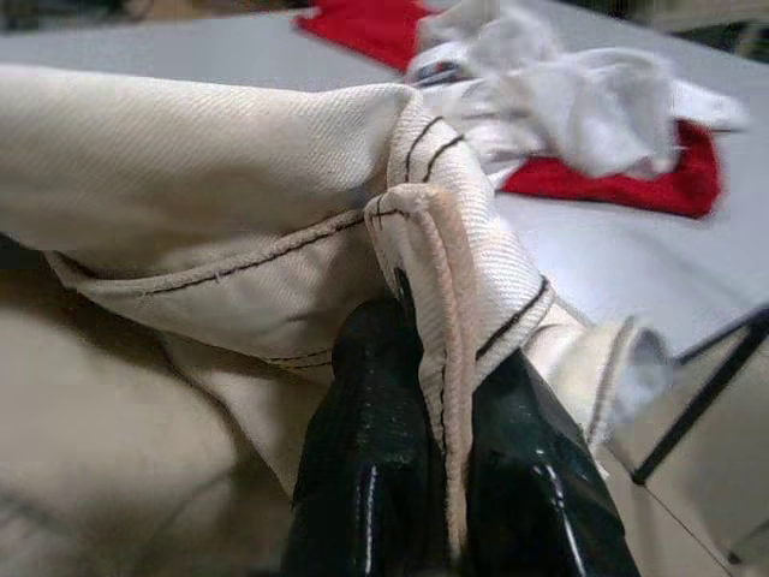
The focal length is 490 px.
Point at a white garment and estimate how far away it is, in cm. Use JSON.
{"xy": [602, 108], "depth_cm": 34.6}
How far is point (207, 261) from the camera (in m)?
0.09
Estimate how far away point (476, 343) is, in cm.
6.1
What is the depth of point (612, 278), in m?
0.29
